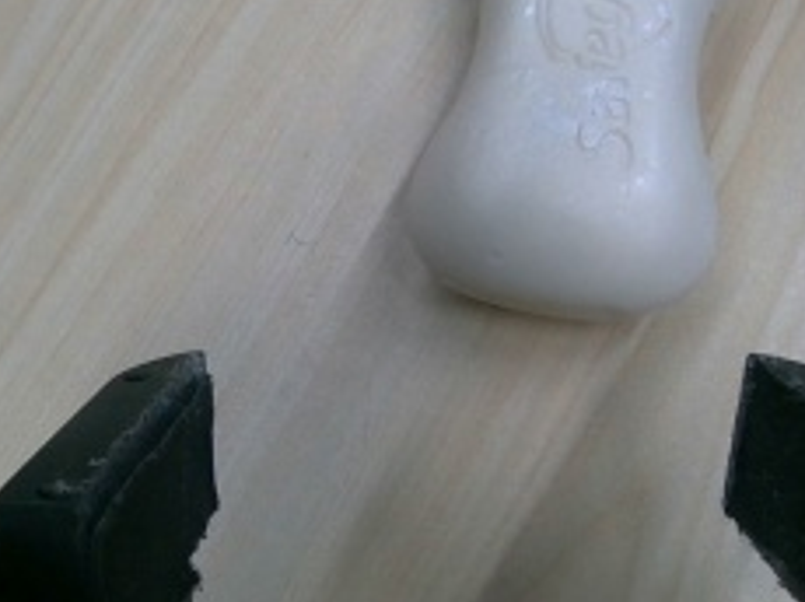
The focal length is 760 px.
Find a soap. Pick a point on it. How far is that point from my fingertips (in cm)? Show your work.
Where the fingertips would meet: at (471, 404), depth ≈ 11.4 cm
Soap: at (593, 127), depth ≈ 11.9 cm
Ahead = object depth - fingertip depth = 11.9 - 11.4 = 0.5 cm
Right of the fingertips ≈ 2.0 cm
Down from the fingertips ≈ -4.3 cm
Distance = √(ahead² + right² + down²) = √(0.5² + 2.0² + (-4.3)²) = 4.8 cm
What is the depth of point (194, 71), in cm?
16.7
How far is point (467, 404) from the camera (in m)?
0.143
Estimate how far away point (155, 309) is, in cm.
15.4
